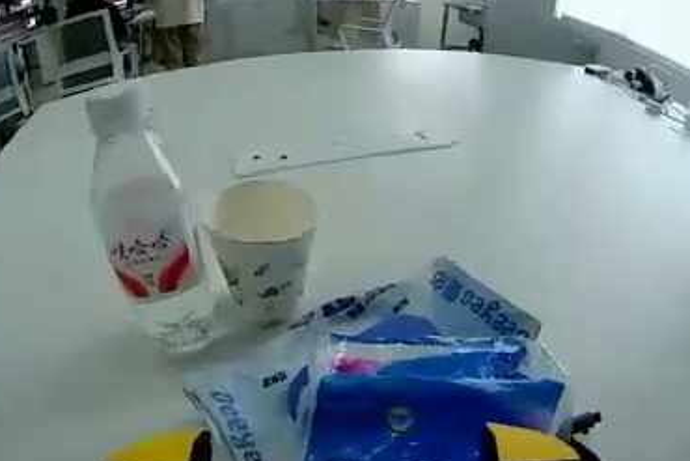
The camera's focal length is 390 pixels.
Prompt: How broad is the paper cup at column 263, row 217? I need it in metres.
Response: 0.060 metres

